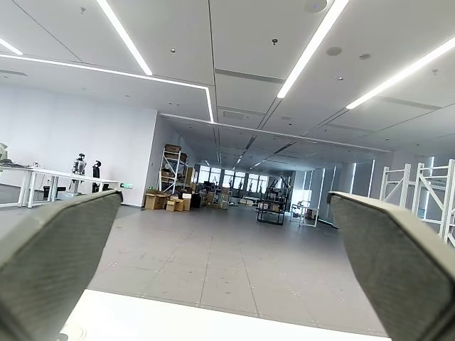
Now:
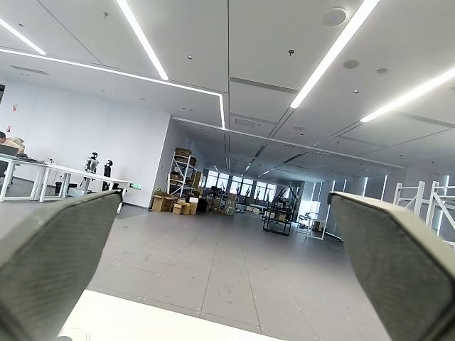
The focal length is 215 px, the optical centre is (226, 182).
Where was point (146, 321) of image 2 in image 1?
[142, 312]
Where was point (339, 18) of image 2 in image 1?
[320, 4]
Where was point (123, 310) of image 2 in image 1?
[119, 303]
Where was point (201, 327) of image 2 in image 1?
[197, 314]
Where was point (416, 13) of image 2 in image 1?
out of view
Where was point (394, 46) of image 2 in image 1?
[376, 31]
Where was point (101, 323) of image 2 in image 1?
[97, 317]
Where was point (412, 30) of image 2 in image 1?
[392, 15]
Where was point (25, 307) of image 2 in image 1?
on the gripper
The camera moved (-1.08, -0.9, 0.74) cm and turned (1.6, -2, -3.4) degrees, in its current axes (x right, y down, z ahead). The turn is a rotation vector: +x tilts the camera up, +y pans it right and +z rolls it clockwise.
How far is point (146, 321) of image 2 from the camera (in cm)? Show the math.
Same point in image 1: (142, 312)
Lens distortion: small
Corrected for the turn = (142, 312) rotated by (-1.6, 2, 3.4) degrees = (141, 313)
Disparity in y = 313 - 321 = -8 px, too small to triangulate
Depth by eye ≈ 39.3 cm
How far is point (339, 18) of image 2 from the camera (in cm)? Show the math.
Same point in image 1: (320, 4)
Lens distortion: small
Corrected for the turn = (320, 4) rotated by (-1.6, 2, 3.4) degrees = (337, 17)
Disparity in x = 337 - 339 = -2 px, too small to triangulate
Depth by eye ≈ 184.8 cm
